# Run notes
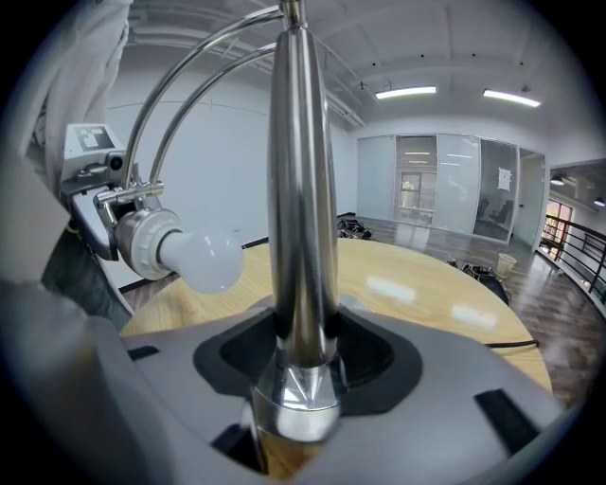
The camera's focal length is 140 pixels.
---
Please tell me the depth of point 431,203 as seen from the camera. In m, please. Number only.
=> 2.89
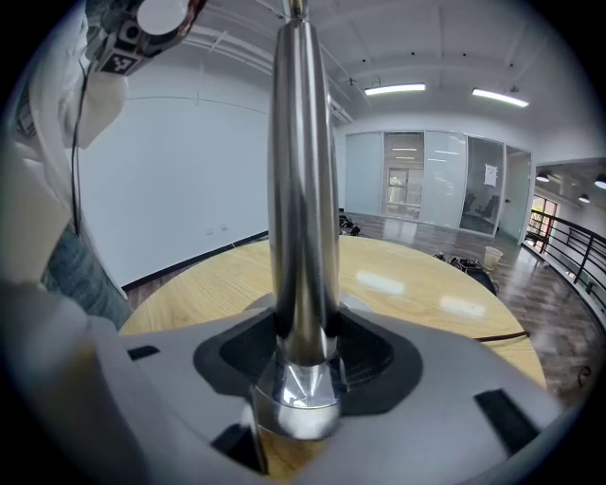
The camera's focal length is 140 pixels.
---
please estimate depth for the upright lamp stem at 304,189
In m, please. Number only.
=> 0.06
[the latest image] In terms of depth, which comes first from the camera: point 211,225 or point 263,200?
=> point 211,225
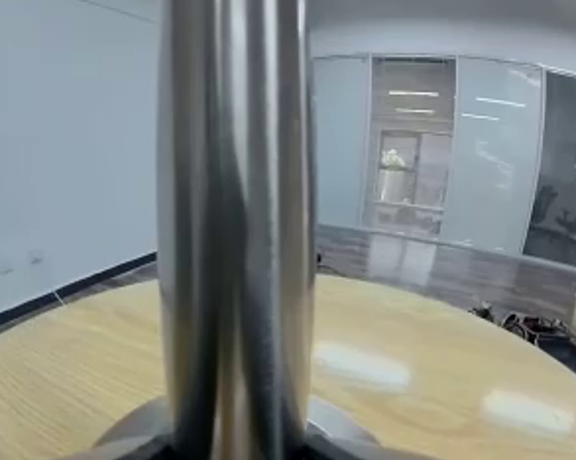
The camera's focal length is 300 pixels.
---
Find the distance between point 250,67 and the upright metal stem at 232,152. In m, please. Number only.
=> 0.02
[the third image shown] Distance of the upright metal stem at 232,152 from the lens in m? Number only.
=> 0.06
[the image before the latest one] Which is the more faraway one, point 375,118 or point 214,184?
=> point 375,118
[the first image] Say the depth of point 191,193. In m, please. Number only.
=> 1.54
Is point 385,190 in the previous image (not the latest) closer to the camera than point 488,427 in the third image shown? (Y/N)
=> N
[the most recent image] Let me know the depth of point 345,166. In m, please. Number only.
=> 4.37
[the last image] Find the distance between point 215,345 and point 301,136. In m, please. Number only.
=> 0.05
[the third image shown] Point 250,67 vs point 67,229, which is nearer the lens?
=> point 250,67
